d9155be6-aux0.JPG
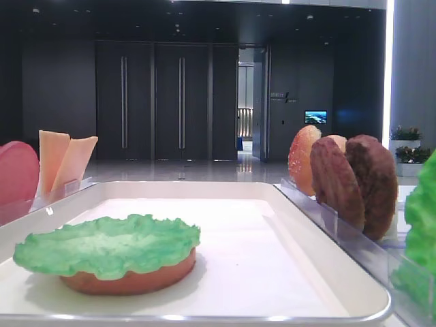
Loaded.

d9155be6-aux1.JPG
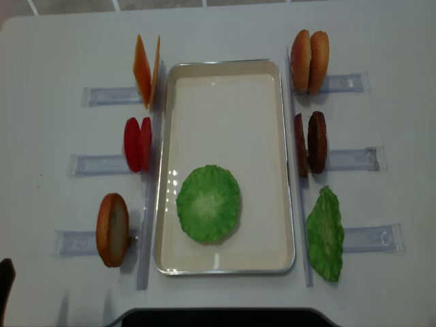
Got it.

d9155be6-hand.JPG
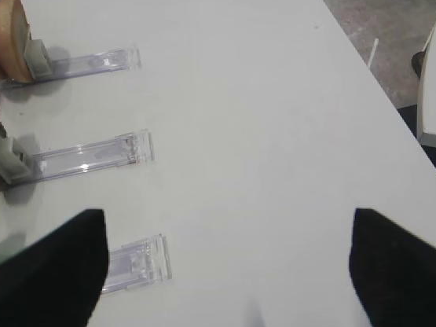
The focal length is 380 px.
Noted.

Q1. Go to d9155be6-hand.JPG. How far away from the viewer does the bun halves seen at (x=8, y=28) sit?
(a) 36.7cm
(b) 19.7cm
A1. (a)

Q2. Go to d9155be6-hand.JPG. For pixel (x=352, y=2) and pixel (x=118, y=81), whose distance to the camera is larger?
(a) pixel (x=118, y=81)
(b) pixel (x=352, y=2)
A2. (b)

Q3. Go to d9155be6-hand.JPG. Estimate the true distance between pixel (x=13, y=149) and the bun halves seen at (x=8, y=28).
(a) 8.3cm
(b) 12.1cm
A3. (b)

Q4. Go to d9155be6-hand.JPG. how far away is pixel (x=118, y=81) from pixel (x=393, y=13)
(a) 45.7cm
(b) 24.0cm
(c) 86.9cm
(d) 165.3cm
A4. (d)

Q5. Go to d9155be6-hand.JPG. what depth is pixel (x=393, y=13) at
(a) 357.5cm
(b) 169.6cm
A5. (b)

